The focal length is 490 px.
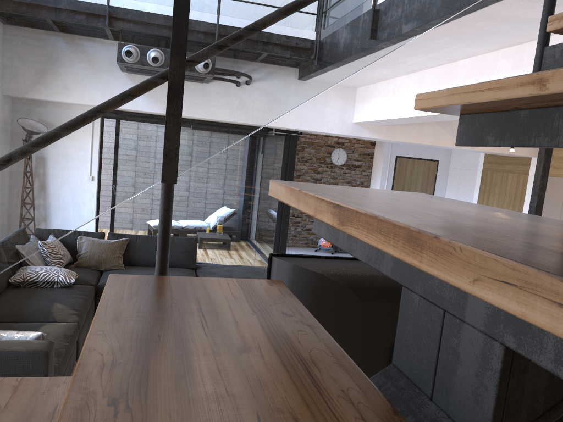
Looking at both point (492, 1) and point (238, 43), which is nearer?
point (238, 43)

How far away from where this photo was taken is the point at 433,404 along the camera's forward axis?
0.49m

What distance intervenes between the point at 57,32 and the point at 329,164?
31.3 ft

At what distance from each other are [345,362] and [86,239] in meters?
4.95

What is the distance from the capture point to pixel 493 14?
291 centimetres

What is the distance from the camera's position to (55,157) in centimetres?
84

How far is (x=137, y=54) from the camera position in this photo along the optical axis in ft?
2.78

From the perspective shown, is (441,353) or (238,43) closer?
(441,353)

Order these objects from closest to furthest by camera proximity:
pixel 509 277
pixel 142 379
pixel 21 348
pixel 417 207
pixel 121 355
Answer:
pixel 509 277, pixel 142 379, pixel 121 355, pixel 417 207, pixel 21 348

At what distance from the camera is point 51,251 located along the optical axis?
4610 millimetres

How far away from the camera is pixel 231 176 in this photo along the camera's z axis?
6.93m

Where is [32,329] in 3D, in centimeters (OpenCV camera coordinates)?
(-168, 75, 328)

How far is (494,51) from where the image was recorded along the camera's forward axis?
3.77 metres

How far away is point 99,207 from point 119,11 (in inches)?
13.3

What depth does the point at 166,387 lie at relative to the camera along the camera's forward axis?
0.47 m

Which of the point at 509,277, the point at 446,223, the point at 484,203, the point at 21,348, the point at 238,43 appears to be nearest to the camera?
the point at 509,277

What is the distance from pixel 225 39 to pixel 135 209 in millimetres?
6504

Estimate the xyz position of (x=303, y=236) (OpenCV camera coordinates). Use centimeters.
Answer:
(46, 38, 1032)

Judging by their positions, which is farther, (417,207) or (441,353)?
(417,207)

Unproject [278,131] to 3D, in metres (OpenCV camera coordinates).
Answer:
(-0.04, -1.21, 6.74)

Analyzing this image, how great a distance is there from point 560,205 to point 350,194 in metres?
7.20

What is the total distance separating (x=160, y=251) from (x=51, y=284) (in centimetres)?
370

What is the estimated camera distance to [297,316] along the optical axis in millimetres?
714
